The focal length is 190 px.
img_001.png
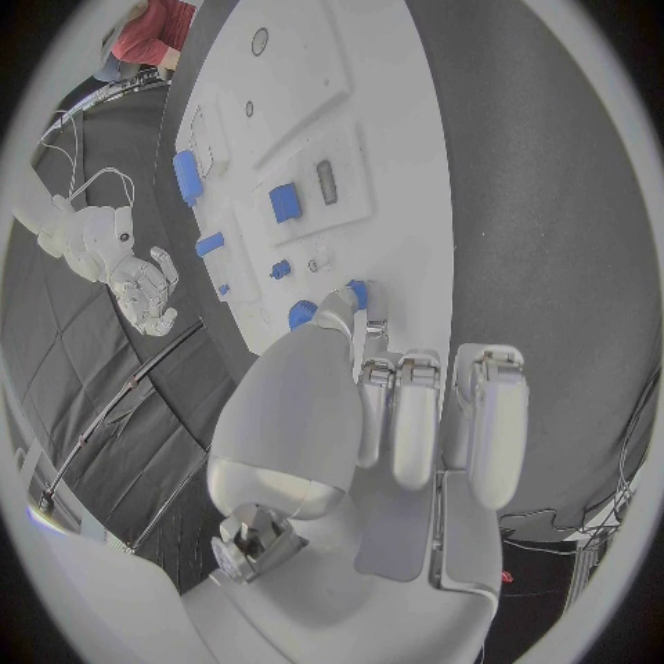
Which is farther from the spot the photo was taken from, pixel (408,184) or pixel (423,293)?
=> pixel (423,293)
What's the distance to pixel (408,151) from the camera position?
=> 3.4 in
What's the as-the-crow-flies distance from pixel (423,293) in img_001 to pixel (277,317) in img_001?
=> 7.5 in
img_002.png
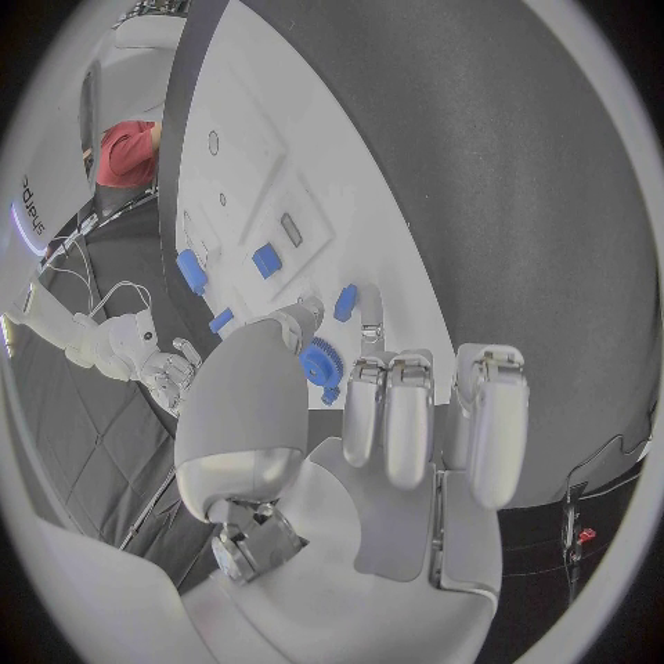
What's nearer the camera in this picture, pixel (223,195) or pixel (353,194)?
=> pixel (353,194)
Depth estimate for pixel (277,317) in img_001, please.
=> 9.9 in
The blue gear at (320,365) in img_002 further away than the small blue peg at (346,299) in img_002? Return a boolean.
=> true
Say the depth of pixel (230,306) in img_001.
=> 13.4 in
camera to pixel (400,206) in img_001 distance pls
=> 4.1 in
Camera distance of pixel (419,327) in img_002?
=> 5.7 in
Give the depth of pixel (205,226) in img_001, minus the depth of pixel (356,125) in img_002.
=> 6.5 in
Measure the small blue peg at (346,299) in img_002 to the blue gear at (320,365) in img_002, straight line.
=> 3.4 in
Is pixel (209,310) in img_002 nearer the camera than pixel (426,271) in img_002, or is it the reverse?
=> pixel (426,271) in img_002
